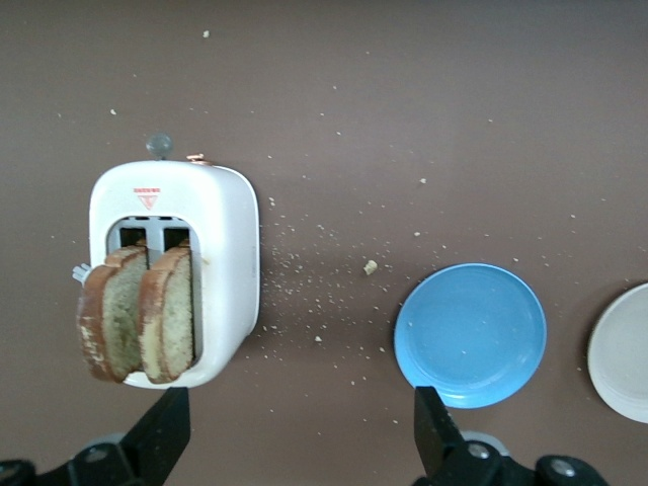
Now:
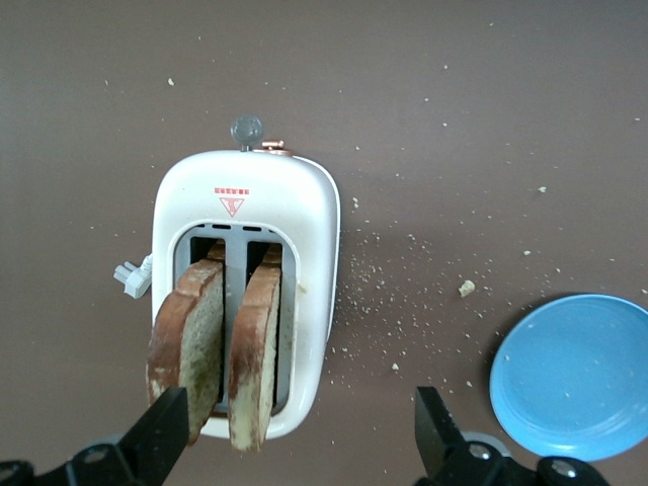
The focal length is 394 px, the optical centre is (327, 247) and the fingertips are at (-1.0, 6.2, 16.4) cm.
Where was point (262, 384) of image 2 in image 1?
[166, 326]
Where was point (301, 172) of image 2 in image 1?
[199, 172]
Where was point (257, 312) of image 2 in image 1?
[159, 273]
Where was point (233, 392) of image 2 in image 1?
[141, 330]
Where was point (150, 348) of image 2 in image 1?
[79, 304]
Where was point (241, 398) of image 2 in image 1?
[147, 334]
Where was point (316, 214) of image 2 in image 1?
[214, 203]
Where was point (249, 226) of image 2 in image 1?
[163, 216]
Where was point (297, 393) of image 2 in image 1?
[210, 346]
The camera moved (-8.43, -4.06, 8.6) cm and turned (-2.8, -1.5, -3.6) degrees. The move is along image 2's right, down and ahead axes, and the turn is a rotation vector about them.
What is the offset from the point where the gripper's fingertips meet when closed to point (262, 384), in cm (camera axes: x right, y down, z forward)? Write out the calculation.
Match in image 1: (166, 326)
Lens distortion: small
With the camera's turn undone = (166, 326) rotated by (2.8, 1.5, 3.6) degrees = (175, 296)
Disparity in y = 296 − 384 = -88 px
Pixels from centre = 296 − 247 = 49 px
Depth = (focal length × move down − pixels from centre × move ahead) / disparity = (394 × (-4.06) − 49 × 8.6) / (-88) = (-1599.64 − 421.4) / (-88) = -2021.04 / (-88) = 23.0 cm
Right of the camera = (x − centre x) × depth / focal length = (262 − 327) × 23.0 / 394 = -3.8 cm
Down from the camera = (y − centre y) × depth / focal length = (384 − 247) × 23.0 / 394 = 8.0 cm
From the fingertips = (right, down, depth) − fingertips = (-3.8, 8.0, 23.0) − (-1.0, 6.2, 16.4) = (-2.8, 1.8, 6.6) cm
Is that point where the fingertips would close? no
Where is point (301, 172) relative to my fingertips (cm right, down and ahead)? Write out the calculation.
Match in image 1: (199, 172)
Lens distortion: small
With the camera's turn undone = (199, 172) rotated by (2.8, 1.5, 3.6) degrees = (215, 145)
Disparity in x = 215 − 301 = -86 px
Pixels from centre = 215 − 327 = -112 px
Depth = (focal length × move right − pixels from centre × move ahead) / disparity = (394 × (-8.43) − (-112) × 8.6) / (-86) = (-3321.42 − (-963.2)) / (-86) = -2358.22 / (-86) = 27.4 cm
Right of the camera = (x − centre x) × depth / focal length = (301 − 327) × 27.4 / 394 = -1.8 cm
Down from the camera = (y − centre y) × depth / focal length = (172 − 247) × 27.4 / 394 = -5.2 cm
From the fingertips = (right, down, depth) − fingertips = (-1.8, -5.2, 27.4) − (-1.0, 6.2, 16.4) = (-0.8, -11.4, 11.0) cm
Is that point where the fingertips would close? no
